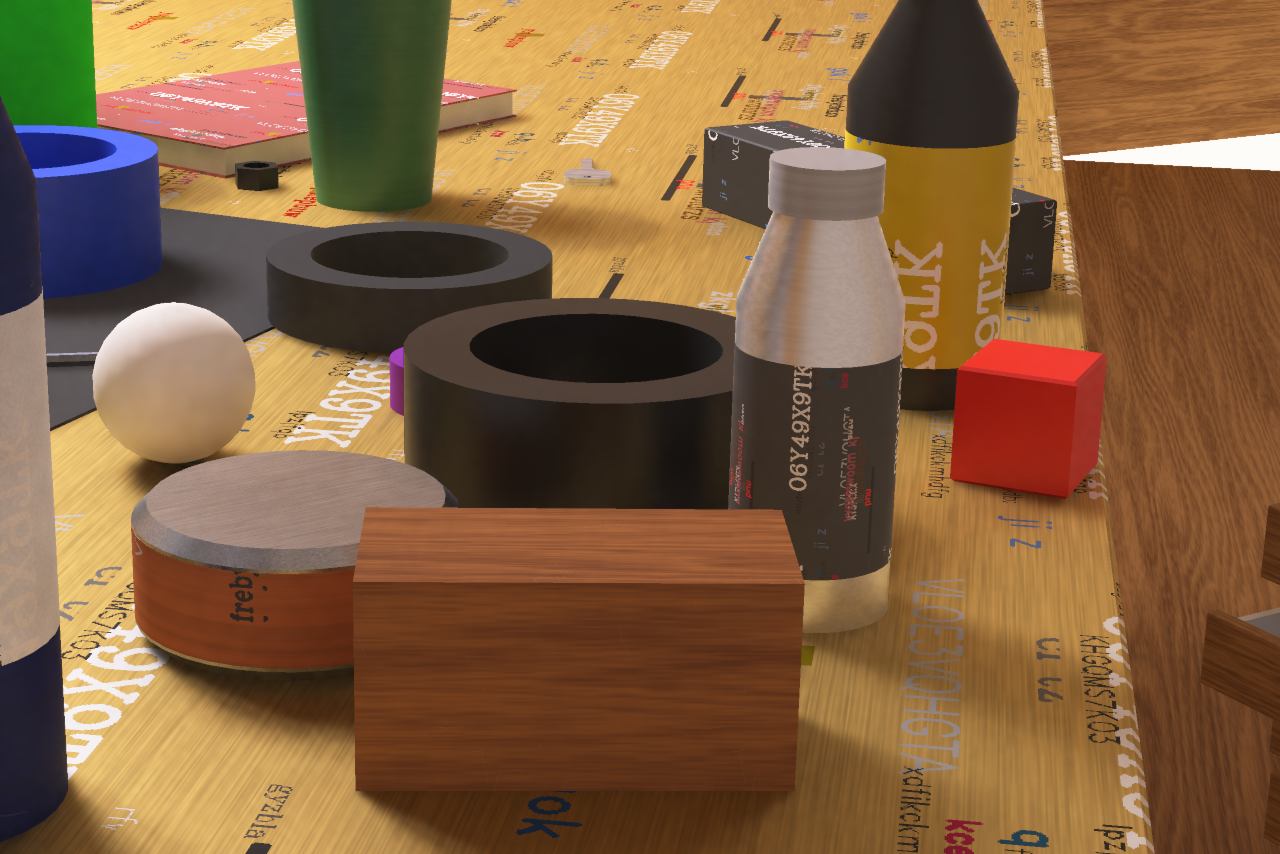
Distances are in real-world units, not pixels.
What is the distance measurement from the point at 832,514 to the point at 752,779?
0.335 ft

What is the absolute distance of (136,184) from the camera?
95.5 centimetres

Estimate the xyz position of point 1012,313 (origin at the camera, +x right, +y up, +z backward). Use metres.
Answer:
(0.148, 0.045, -0.957)

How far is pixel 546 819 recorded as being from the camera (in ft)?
1.742

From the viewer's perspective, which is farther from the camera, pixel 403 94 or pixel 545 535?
pixel 403 94

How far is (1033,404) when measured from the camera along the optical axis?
0.739 m

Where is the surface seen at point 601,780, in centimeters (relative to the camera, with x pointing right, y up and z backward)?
(-0.9, -8.0, -54.4)

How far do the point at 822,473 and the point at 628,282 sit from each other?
37.7 centimetres

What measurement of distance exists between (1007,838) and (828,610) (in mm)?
119

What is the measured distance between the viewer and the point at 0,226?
0.482 meters

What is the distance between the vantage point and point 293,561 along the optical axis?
23.11 inches

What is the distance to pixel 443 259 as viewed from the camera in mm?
960

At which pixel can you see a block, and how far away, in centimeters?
(576,650), 53.4 centimeters

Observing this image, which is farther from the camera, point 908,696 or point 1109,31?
point 1109,31

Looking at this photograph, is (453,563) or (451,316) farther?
(451,316)

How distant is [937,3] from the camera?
2.633ft

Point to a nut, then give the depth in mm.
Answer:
[256,175], 1136 mm

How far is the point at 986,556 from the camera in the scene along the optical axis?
69.5 centimetres

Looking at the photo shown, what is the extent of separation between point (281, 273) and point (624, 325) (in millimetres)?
189
